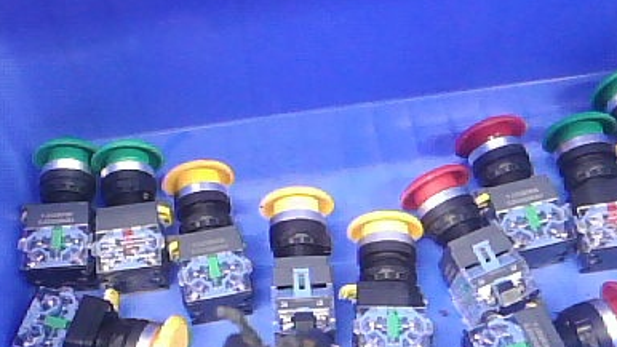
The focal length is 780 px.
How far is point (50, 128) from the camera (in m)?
0.434
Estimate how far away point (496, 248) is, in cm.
37.3
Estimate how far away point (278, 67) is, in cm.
42.7
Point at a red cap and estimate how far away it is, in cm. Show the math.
Position in the image: (505, 125)
Endpoints: (455, 146), (522, 120)
Apparent size = sqrt((522 - 455)**2 + (146 - 120)**2) = 72 px
Real size ~ 3.6 cm
Distance from the camera = focal length * real size / apparent size = 780 * 3.6 / 72 = 39.0 cm
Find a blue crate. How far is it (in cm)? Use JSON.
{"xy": [310, 29], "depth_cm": 40.5}
